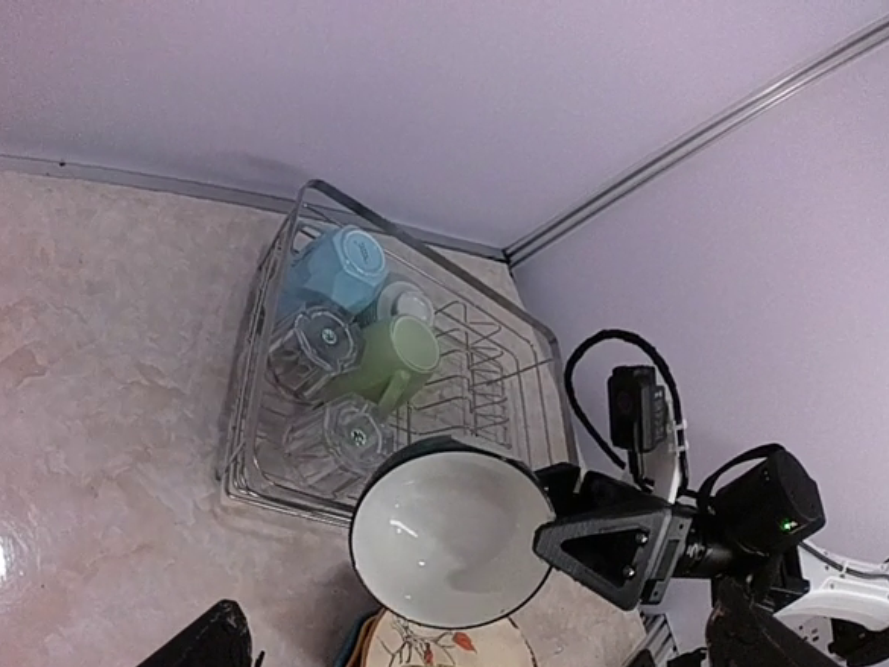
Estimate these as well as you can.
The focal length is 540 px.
In image terms, the vertical direction the light blue mug @ [339, 269] must move to reach the blue plate @ [350, 641] is down.
The vertical direction in the picture that takes the pale green mug @ [400, 353] to the blue plate @ [350, 641] is down.
With respect to the pale green mug @ [400, 353], the fingertips show up on the right side of the frame.
